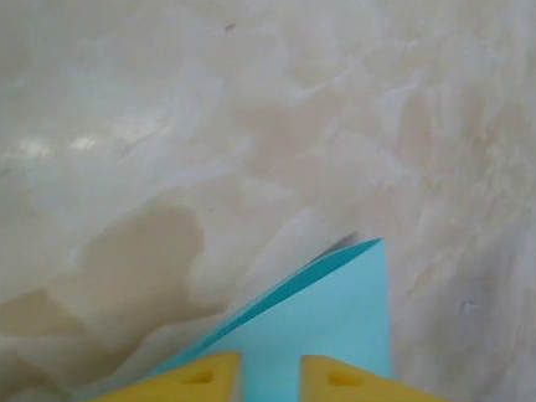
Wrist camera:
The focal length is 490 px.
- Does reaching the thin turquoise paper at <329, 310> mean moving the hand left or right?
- For the thin turquoise paper at <329, 310>, it's right.
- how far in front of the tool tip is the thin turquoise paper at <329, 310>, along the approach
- It's 30 millimetres.
